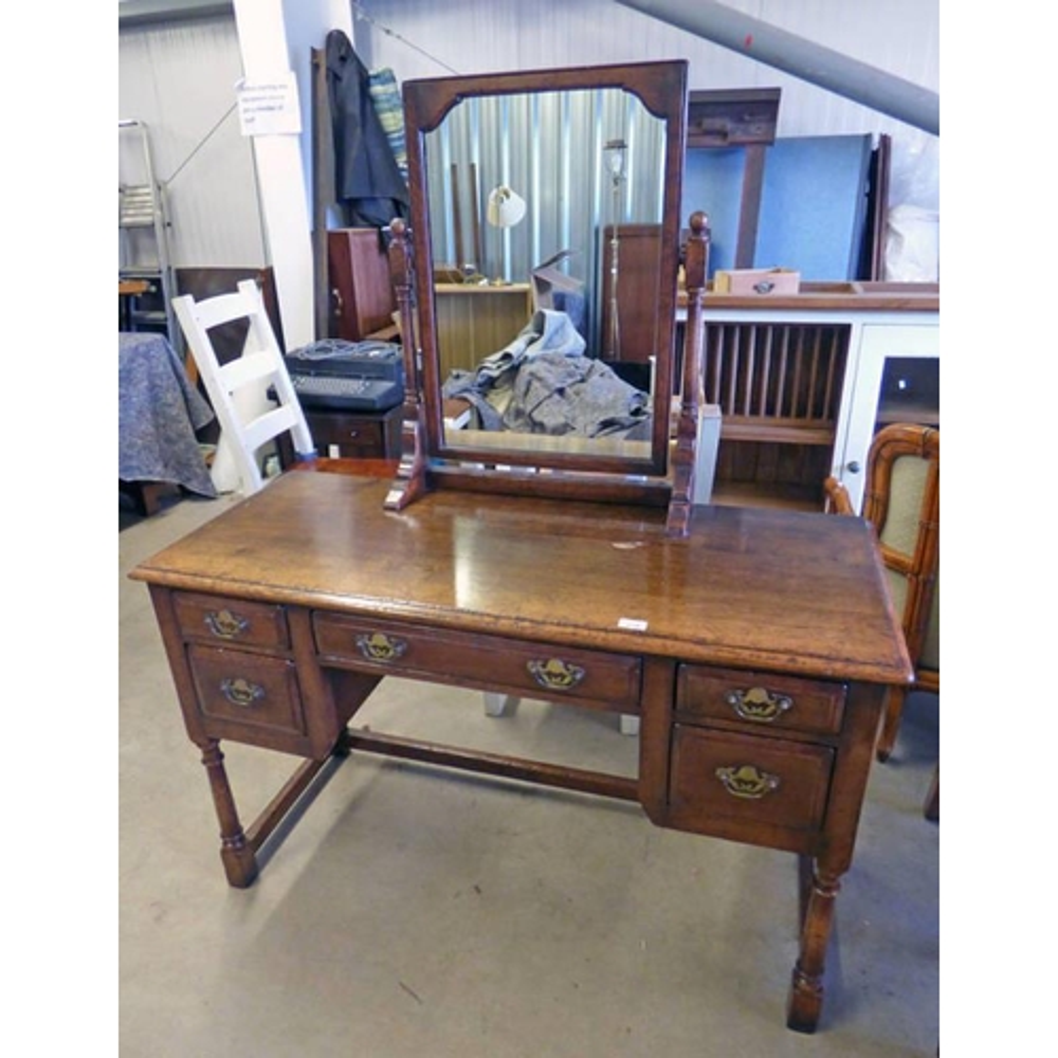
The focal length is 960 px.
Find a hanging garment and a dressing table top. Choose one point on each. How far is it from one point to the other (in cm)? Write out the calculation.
Hanging garment: at (360, 142), depth ≈ 322.4 cm
Dressing table top: at (559, 574), depth ≈ 137.3 cm
Gap in the image plane ≈ 148.6 cm
Depth gap = 322.4 − 137.3 = 185.1 cm
Straight-line distance = √(gap in the image plane² + depth gap²) = √(148.6² + 185.1²) = 237.4 cm
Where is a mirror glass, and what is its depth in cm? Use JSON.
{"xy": [546, 267], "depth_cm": 177.1}
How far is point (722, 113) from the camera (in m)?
2.997
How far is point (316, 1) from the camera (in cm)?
310.2
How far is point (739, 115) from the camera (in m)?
2.988
